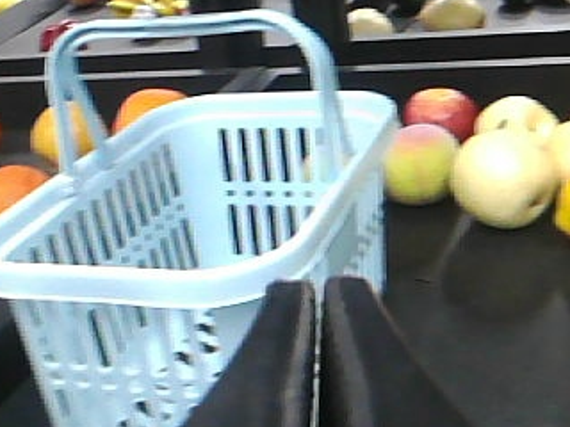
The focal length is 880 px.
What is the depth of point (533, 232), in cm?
73.9
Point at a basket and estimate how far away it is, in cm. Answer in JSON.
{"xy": [253, 177], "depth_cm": 69.8}
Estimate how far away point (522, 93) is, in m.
0.951
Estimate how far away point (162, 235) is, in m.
0.672
